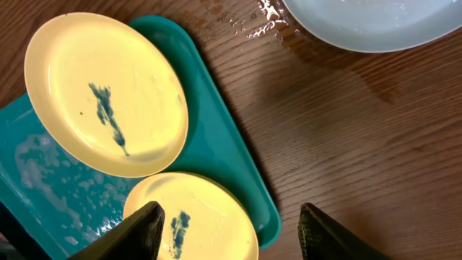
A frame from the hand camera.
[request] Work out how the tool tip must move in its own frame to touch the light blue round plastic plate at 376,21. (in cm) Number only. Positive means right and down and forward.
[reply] (12.6, -7.3, 14.9)
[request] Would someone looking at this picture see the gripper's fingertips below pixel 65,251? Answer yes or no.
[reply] no
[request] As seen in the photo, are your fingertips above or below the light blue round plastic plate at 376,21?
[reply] below
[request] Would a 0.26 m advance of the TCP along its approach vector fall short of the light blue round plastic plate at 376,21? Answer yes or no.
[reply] no
